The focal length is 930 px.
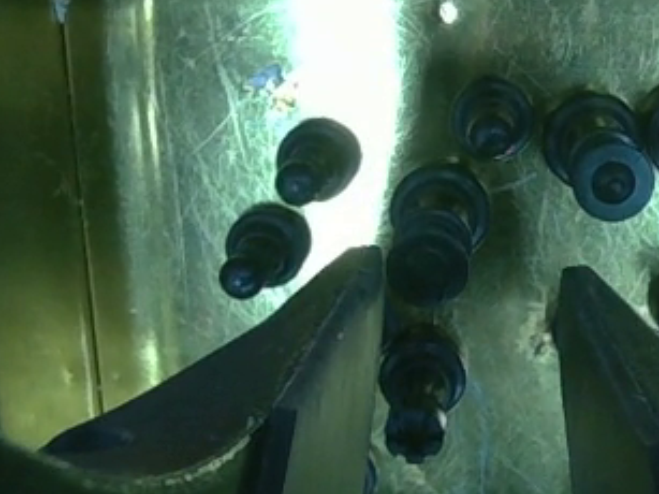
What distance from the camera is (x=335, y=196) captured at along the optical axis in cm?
18.4

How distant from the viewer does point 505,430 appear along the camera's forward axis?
194mm

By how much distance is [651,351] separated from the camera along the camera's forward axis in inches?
3.93

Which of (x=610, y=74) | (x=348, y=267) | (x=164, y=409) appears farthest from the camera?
(x=610, y=74)

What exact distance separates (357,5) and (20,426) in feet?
0.318

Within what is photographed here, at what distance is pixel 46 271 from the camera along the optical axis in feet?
0.602

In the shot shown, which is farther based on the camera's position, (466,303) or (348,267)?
(466,303)

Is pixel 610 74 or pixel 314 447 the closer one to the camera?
pixel 314 447

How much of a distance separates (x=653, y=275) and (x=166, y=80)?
0.103 m

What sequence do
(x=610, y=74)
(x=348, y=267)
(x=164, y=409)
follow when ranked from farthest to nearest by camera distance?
(x=610, y=74) > (x=348, y=267) > (x=164, y=409)

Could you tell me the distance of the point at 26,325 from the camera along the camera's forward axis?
0.177 m

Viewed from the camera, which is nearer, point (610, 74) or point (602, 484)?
point (602, 484)

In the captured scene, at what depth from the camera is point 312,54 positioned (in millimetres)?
178

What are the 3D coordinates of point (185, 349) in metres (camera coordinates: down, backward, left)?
(0.021, -0.202, 0.029)

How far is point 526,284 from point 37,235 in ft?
0.304

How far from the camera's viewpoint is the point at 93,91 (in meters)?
0.189

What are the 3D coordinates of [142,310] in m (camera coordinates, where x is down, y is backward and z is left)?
(0.013, -0.202, 0.038)

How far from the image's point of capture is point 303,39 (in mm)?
177

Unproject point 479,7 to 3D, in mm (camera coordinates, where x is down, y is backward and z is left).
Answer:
(-45, -169, -28)

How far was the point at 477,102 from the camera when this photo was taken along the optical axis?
16.9cm

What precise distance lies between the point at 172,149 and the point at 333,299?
3.15 inches

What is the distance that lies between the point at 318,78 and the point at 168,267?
0.166 ft

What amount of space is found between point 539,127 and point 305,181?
0.153ft
